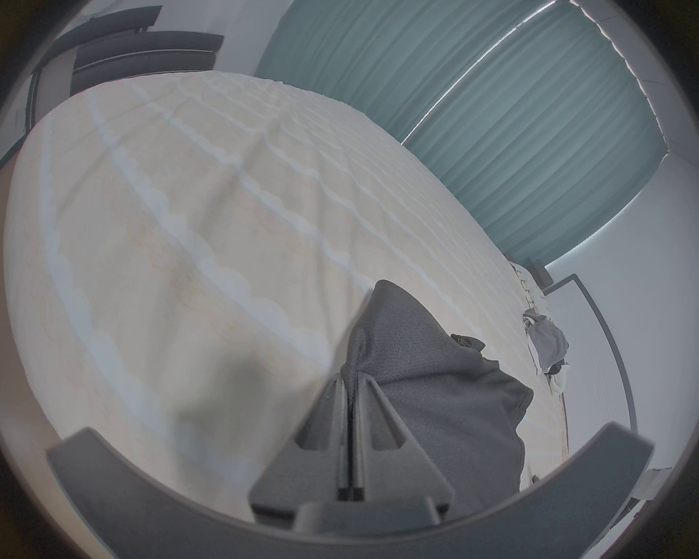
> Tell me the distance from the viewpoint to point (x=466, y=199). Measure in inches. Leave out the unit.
51.8
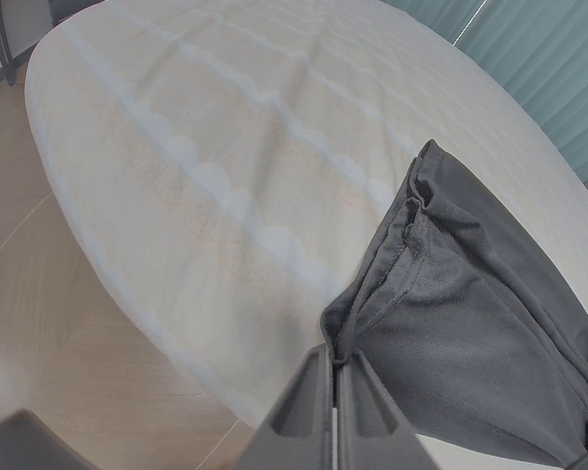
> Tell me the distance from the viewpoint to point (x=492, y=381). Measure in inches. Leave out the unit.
3.5
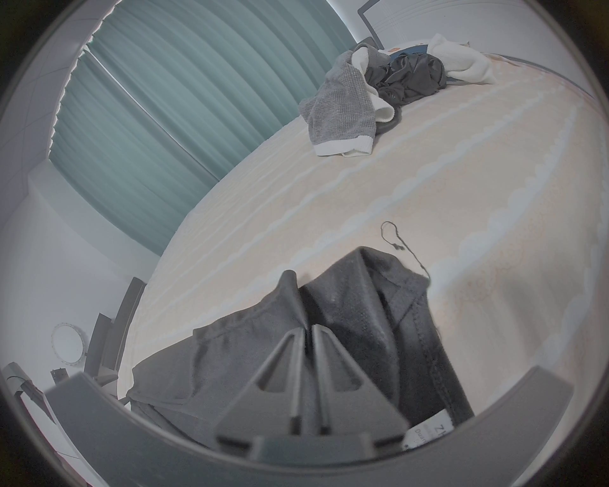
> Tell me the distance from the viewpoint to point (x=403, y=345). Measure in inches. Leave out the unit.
2.6
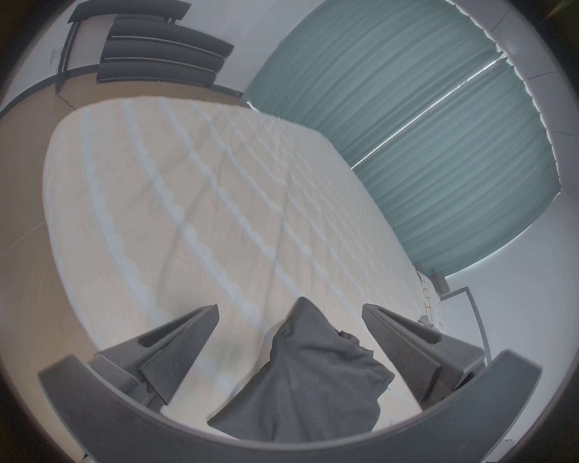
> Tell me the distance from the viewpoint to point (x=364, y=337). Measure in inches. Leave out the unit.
10.9
